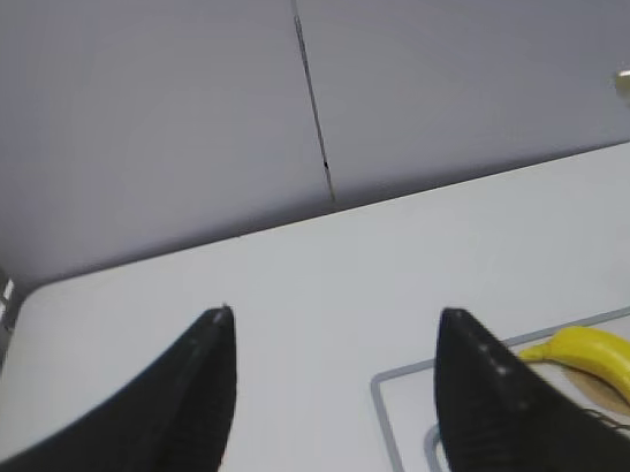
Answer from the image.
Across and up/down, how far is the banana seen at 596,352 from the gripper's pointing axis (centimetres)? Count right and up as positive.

(21.1, -19.7)

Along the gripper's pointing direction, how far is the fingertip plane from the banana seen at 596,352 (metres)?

0.279

